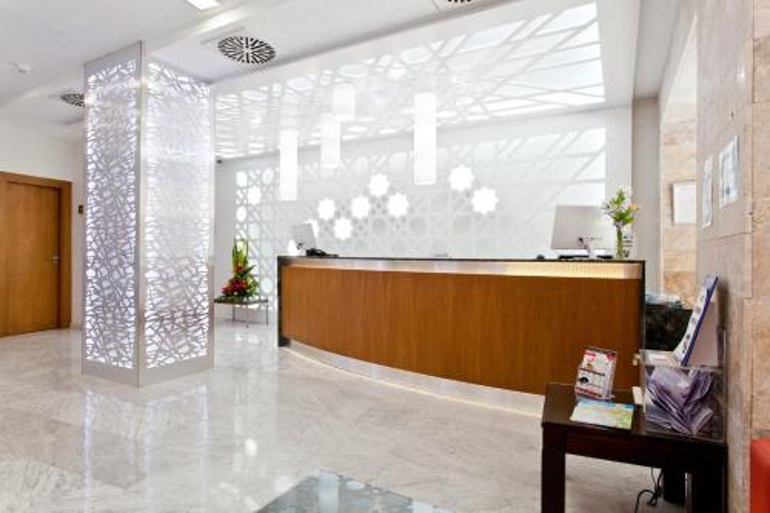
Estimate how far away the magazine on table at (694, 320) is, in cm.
179.5
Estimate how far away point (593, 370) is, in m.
2.07
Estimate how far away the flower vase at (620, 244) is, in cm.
351.2
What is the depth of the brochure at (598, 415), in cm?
187.3
